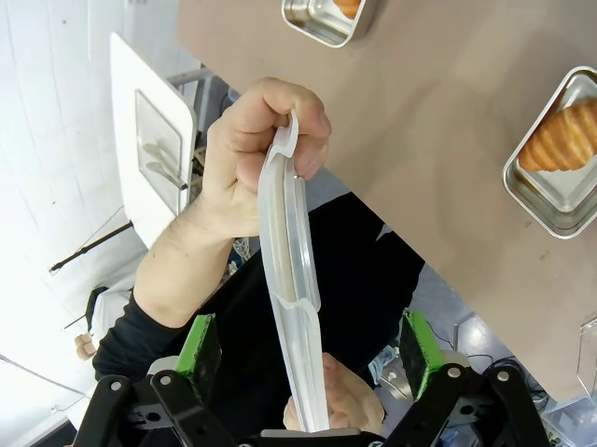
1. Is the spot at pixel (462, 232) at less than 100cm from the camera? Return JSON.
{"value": true}
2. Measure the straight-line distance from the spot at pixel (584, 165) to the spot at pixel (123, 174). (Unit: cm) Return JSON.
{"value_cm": 156.0}
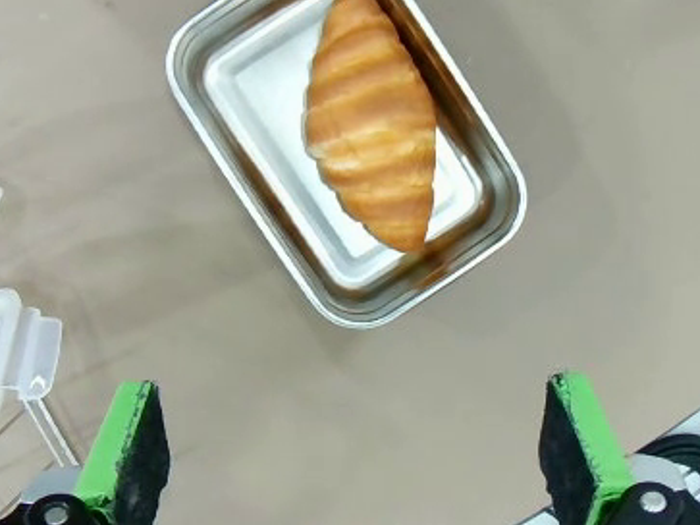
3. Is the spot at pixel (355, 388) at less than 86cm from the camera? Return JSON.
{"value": true}
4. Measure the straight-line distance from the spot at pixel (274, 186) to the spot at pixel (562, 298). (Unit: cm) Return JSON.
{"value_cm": 18.8}
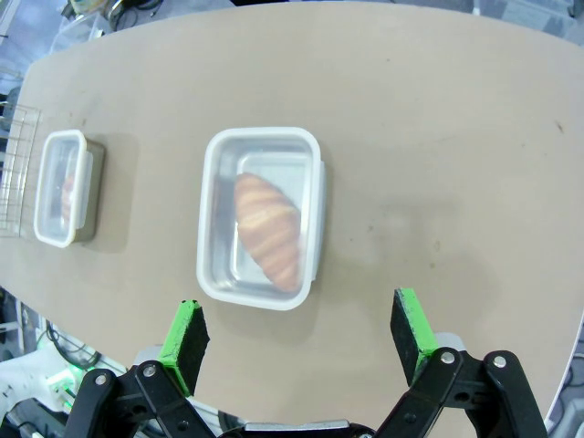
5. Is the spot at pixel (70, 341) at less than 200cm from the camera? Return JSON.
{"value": true}
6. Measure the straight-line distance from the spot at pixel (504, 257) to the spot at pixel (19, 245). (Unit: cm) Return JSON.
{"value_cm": 90.5}
